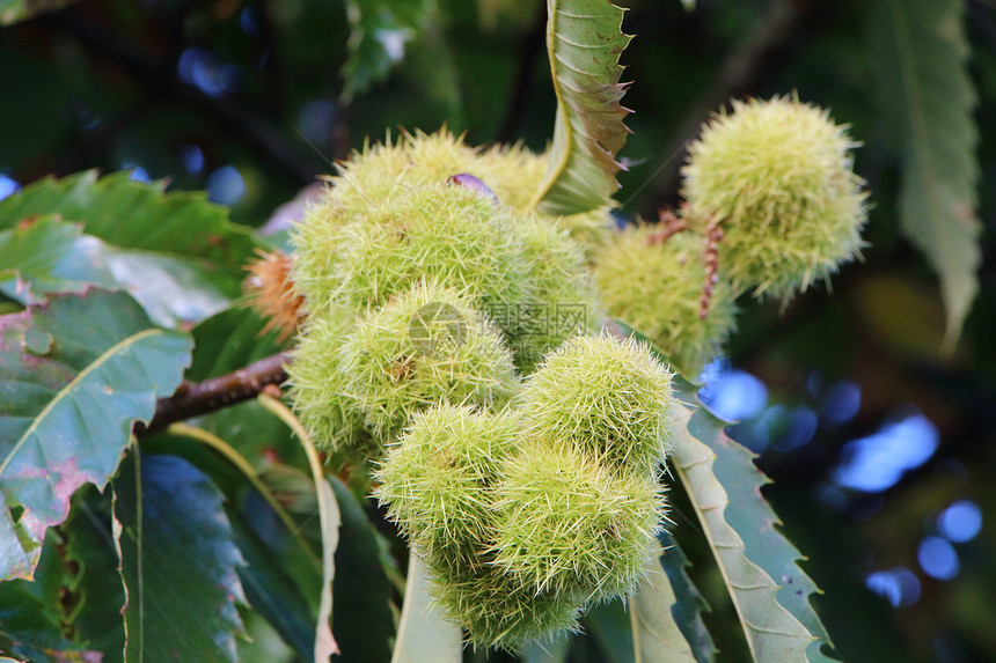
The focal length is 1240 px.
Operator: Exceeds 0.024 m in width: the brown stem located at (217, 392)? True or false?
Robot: false
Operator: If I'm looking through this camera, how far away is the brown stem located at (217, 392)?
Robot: Somewhere near 0.412 m.
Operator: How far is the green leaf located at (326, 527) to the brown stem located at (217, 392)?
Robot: They're about 0.072 m apart.
